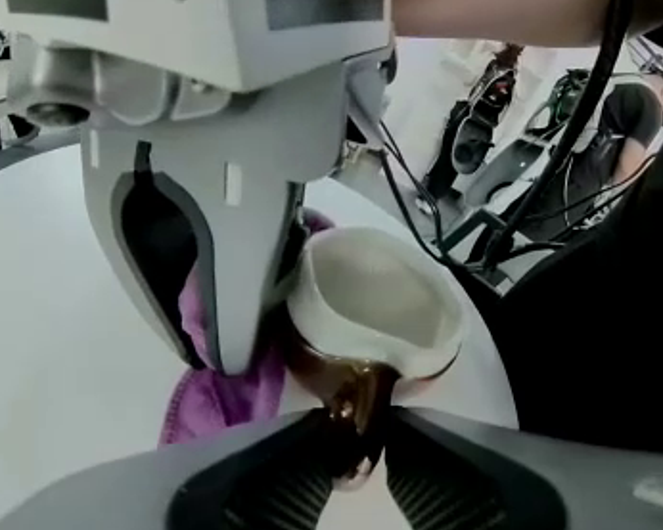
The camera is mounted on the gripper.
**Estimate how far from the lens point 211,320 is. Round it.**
Approximately 12 cm

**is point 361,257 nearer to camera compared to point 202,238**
No

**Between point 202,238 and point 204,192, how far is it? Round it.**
Approximately 2 cm

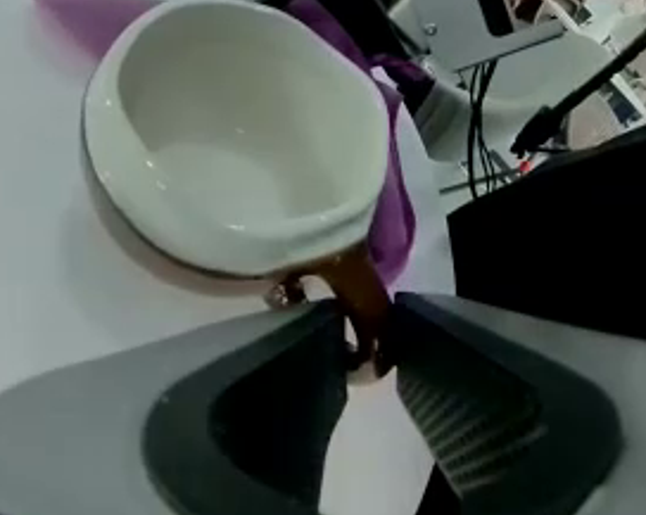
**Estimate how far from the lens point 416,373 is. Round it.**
Approximately 11 cm

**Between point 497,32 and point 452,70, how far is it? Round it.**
Approximately 3 cm

